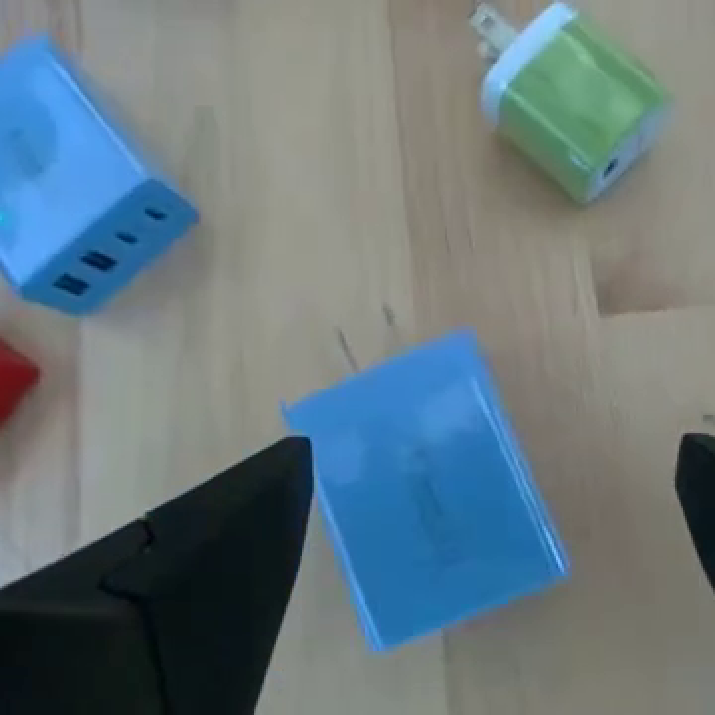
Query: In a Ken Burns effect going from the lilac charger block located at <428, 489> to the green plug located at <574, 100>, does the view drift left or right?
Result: right
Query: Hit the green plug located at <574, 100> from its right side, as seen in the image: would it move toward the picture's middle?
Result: yes
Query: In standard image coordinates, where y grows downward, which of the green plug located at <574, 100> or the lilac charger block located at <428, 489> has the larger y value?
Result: the lilac charger block
